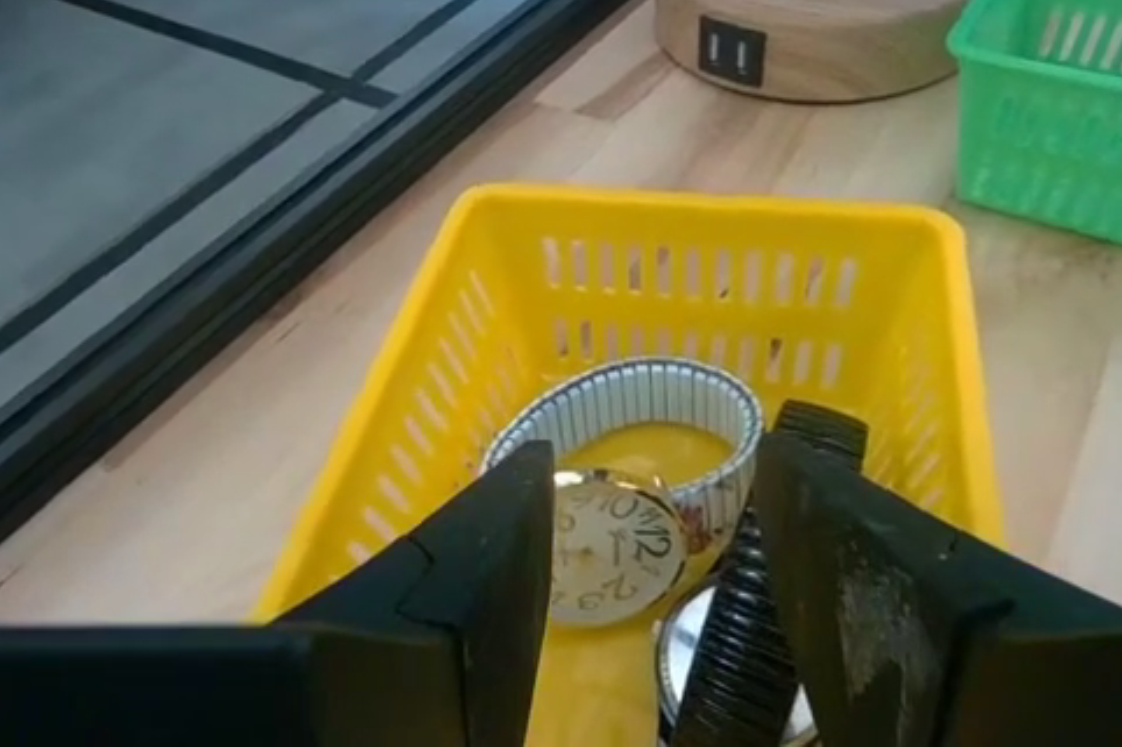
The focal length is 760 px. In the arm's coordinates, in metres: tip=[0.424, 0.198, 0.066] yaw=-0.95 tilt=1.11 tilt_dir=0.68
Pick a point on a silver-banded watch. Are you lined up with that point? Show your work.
Silver-banded watch: pixel (638, 524)
Going straight down, the gripper lands at: (678, 623)
Offset right in the image ≈ -0.006 m
Offset up in the image ≈ 0.014 m
Image right, in the arm's axes = (cos(yaw), sin(yaw)) = (cos(-0.95), sin(-0.95)) = (0.582, -0.813)
Image up, in the arm's axes = (-sin(yaw), cos(yaw)) = (0.813, 0.582)
Move = offset right * image right + offset up * image up = -0.006 * (0.582, -0.813) + 0.014 * (0.813, 0.582) = (0.008, 0.013) m
Goal = tip + move = (0.424, 0.198) + (0.008, 0.013) = (0.432, 0.211) m
Length of the move = sqrt(0.008^2 + 0.013^2) = 0.015 m
Lined up (within 0.02 m)? 0.015 < 0.02, so yes
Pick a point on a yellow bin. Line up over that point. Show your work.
Yellow bin: pixel (804, 292)
Going straight down, the gripper lands at: (678, 623)
Offset right in the image ≈ 0.035 m
Offset up in the image ≈ 0.067 m
Image right, in the arm's axes = (cos(yaw), sin(yaw)) = (cos(-0.95), sin(-0.95)) = (0.582, -0.813)
Image up, in the arm's axes = (-sin(yaw), cos(yaw)) = (0.813, 0.582)
Move = offset right * image right + offset up * image up = 0.035 * (0.582, -0.813) + 0.067 * (0.813, 0.582) = (0.075, 0.011) m
Goal = tip + move = (0.424, 0.198) + (0.075, 0.011) = (0.499, 0.209) m
Length of the move = sqrt(0.075^2 + 0.011^2) = 0.076 m
Lined up already (within 0.02 m)? 0.076 >= 0.02, so no
